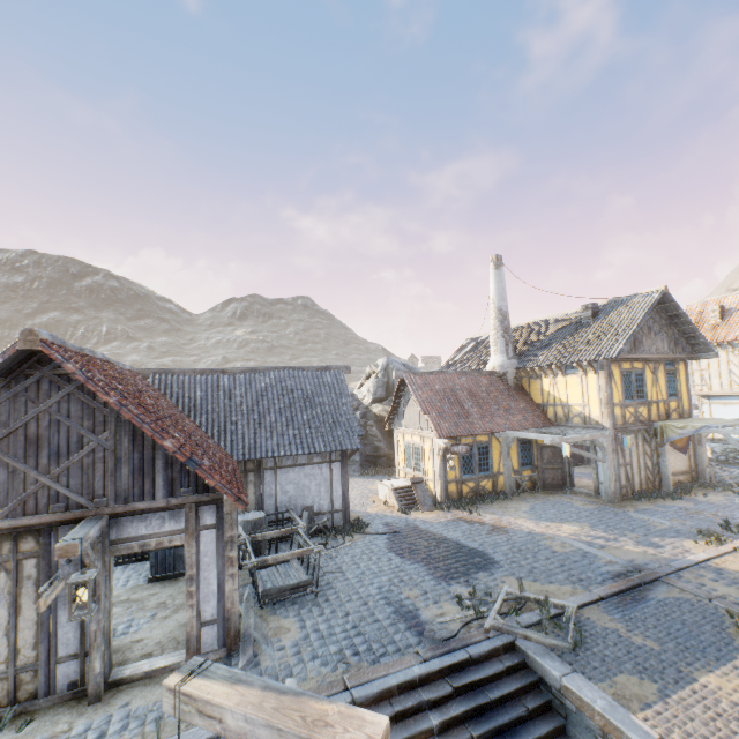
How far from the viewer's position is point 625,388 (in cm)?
1584

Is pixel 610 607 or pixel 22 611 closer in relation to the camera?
pixel 22 611

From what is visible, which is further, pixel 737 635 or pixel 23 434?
pixel 737 635

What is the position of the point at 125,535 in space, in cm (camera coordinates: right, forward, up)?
(-438, 663, -297)

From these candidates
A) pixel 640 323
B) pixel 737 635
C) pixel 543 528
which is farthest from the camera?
pixel 640 323

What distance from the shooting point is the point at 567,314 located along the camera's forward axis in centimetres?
2016

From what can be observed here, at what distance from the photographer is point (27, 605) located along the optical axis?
19.9 ft

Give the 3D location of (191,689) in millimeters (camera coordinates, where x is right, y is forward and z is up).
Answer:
(-1143, 2367, -2053)

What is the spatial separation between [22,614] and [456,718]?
286 inches

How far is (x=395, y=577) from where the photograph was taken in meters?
9.73

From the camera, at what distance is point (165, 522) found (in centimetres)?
688

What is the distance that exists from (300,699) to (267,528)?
33.1 feet

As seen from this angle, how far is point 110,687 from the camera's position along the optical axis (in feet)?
20.8

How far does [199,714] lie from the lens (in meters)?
2.32

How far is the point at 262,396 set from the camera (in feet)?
44.5

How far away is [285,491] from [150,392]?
5478 millimetres

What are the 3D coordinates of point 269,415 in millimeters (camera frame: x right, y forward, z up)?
(-3531, 13062, -1612)

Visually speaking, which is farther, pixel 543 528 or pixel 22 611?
pixel 543 528

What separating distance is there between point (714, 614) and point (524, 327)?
1700 cm

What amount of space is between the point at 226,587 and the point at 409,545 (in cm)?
625

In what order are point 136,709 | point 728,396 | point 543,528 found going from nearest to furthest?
point 136,709 → point 543,528 → point 728,396

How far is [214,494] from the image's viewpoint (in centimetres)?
695

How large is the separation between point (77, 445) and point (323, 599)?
6.26 meters
